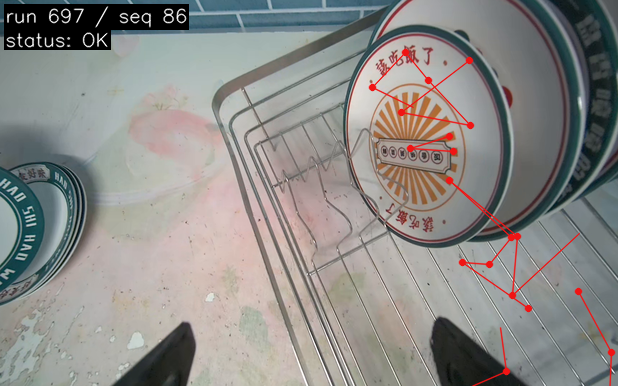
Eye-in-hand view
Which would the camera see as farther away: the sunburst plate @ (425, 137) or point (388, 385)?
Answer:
Point (388, 385).
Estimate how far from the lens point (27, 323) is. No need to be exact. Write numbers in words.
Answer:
Thirty-two centimetres.
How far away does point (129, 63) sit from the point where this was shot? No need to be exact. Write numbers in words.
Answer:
Forty-three centimetres.
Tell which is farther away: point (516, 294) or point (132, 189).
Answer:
Point (132, 189).
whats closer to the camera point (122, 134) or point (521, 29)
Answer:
Point (521, 29).
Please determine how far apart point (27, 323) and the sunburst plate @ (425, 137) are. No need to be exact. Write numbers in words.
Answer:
Fifty-two centimetres.
